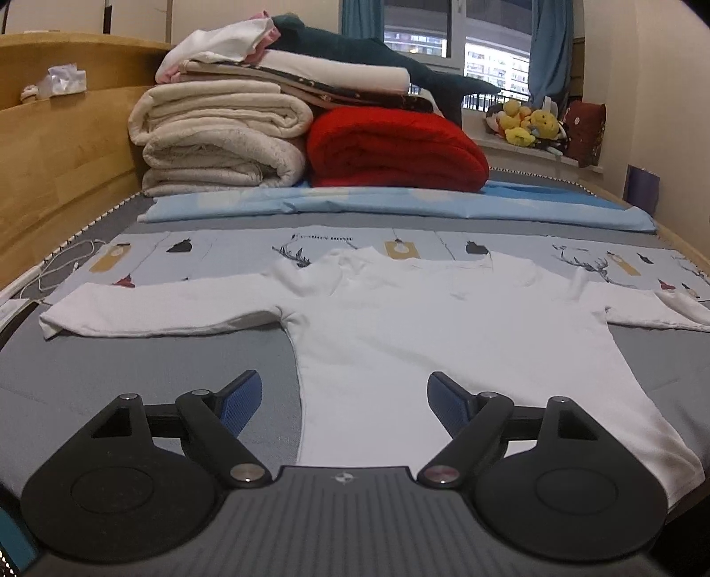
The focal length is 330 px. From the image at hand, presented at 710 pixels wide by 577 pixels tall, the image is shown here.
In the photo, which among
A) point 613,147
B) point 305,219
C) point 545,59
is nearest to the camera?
point 305,219

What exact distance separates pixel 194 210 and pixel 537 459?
28.65 inches

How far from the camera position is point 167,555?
1.36 inches

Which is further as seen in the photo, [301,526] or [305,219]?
[305,219]

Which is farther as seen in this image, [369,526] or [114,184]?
[114,184]

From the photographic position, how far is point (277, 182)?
849mm

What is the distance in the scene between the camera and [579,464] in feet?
0.18

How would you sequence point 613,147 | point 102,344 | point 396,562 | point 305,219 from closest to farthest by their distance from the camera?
point 396,562 → point 102,344 → point 305,219 → point 613,147

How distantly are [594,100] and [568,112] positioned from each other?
302 millimetres

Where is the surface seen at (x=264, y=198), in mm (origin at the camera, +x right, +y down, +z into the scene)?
(-186, -222, 696)

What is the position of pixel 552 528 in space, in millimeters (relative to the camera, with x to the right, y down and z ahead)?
(36, 40, 39)

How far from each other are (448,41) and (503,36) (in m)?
0.49

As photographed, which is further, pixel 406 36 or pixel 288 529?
pixel 406 36

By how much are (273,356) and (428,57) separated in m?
2.56

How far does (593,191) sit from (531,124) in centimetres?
56.4

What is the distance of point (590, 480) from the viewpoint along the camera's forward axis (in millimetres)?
48

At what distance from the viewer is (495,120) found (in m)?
1.61

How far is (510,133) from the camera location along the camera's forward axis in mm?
1536

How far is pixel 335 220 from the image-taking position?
0.65 meters

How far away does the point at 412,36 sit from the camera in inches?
74.15

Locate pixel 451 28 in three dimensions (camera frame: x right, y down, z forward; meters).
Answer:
(0.781, -2.063, 1.817)

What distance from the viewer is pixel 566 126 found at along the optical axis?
5.173 ft

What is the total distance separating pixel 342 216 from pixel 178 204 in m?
0.38
